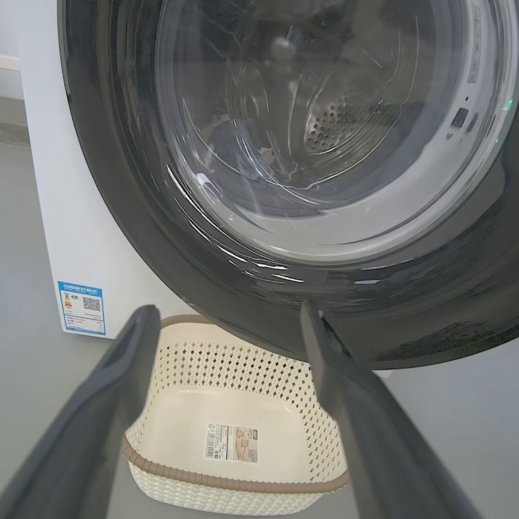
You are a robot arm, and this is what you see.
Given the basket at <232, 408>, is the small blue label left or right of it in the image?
left
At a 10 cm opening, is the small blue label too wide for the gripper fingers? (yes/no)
no
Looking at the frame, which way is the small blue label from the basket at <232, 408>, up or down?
up
